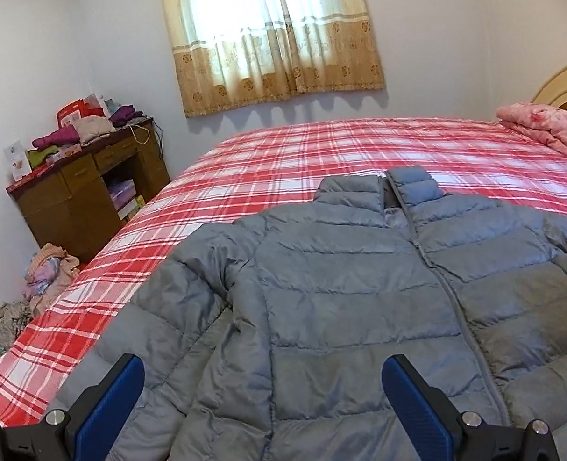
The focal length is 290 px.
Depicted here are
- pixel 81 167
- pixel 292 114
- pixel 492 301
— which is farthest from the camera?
pixel 292 114

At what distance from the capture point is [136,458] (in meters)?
0.142

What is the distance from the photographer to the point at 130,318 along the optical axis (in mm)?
267

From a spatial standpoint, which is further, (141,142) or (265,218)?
(141,142)

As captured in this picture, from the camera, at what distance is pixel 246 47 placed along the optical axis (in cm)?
180.8

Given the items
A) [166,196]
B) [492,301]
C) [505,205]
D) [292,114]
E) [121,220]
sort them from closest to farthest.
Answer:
[492,301]
[505,205]
[166,196]
[121,220]
[292,114]

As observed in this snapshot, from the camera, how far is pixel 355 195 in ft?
1.392

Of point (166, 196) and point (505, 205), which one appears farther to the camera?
point (166, 196)

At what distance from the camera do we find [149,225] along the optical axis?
0.549 metres

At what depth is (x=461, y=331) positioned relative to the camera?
196 mm

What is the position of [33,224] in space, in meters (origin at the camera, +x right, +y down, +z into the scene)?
(-1.622, -0.113, 1.368)

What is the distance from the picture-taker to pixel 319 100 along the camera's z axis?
6.679 ft

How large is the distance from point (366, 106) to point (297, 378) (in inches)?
87.07

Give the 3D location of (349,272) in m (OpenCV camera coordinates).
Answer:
(0.067, 0.042, 0.286)

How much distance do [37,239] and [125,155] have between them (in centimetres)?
86.8

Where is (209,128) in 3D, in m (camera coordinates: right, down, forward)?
(-0.587, -0.849, 2.214)

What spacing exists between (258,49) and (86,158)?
54.50 inches

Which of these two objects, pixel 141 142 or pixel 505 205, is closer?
pixel 505 205

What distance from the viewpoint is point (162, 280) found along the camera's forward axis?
0.290 meters

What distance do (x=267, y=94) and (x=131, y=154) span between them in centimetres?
109.2

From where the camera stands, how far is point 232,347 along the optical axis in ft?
0.676

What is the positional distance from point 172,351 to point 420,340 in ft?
0.698

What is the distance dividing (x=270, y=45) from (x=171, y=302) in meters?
2.085
